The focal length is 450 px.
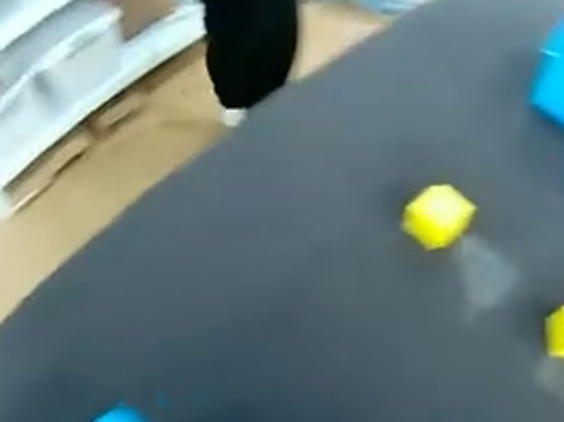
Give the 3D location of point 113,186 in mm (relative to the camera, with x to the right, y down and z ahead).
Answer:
(-526, -87, 1327)

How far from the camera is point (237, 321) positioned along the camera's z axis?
0.31 m

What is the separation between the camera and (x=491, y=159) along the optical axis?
1.208 ft

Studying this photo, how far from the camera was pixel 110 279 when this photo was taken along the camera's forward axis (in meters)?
0.34

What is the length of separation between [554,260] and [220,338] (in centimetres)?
26.9

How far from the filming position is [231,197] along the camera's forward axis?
0.37 meters

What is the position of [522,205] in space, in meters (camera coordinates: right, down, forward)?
(0.203, -0.011, 0.339)

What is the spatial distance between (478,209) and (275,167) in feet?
0.57

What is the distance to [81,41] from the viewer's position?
120.2 cm

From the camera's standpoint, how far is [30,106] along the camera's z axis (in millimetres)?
1195

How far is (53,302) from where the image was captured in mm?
330

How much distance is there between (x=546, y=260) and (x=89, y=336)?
1.198 ft

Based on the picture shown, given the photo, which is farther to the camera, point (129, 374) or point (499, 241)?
point (499, 241)

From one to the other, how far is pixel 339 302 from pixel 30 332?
0.25 metres

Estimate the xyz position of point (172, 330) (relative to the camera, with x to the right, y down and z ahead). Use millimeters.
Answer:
(-80, 85, 308)

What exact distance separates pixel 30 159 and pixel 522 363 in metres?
1.43

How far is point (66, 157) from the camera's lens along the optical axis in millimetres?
1372

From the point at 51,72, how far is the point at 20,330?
1.13 m

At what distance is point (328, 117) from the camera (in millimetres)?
408

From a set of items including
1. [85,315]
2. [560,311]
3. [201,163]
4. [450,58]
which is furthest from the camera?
[450,58]

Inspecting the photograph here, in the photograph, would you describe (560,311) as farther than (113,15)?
No

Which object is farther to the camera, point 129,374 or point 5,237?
point 5,237

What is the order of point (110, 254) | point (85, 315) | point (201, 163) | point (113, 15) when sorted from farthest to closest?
point (113, 15) > point (201, 163) > point (110, 254) > point (85, 315)
